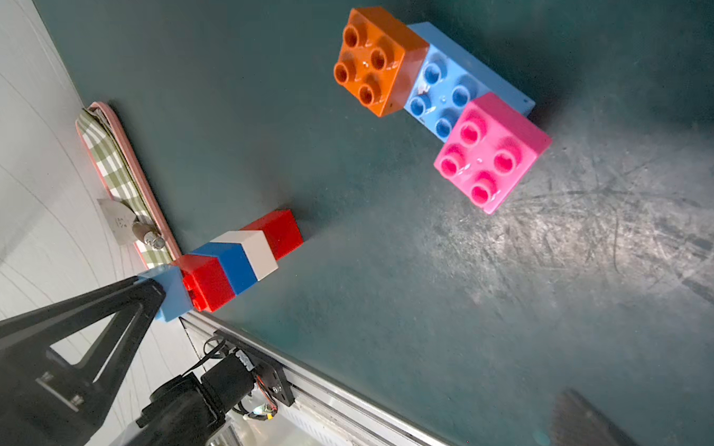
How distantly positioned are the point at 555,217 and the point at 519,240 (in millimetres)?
22

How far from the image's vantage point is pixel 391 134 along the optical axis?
212 mm

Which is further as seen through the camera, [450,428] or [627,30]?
[450,428]

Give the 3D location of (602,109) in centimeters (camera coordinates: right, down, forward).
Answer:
(9.8, -4.2, 13.8)

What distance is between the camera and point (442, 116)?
0.17 metres

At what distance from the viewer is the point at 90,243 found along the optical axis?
0.66 m

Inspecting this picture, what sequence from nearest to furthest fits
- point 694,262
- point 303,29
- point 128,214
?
point 694,262 → point 303,29 → point 128,214

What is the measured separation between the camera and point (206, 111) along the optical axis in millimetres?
348

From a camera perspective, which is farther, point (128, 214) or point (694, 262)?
point (128, 214)

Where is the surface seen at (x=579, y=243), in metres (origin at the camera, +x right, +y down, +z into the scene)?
(0.105, 0.009, 0.164)

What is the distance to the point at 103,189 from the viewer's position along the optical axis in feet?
2.21

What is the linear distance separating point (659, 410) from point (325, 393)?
12.62 inches

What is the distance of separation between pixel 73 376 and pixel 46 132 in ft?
1.93

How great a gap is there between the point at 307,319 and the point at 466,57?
0.958 feet

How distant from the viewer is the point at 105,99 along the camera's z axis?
0.53m

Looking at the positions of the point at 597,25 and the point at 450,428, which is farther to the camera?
the point at 450,428

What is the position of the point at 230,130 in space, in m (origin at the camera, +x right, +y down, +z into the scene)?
(-0.117, -0.080, 0.332)

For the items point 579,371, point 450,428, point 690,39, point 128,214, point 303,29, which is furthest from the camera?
point 128,214

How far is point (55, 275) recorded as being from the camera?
2.077 ft

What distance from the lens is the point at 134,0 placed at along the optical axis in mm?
359

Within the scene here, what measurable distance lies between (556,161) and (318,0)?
157mm

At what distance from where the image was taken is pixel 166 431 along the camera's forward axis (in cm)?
8.4

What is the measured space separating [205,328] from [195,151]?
0.39m
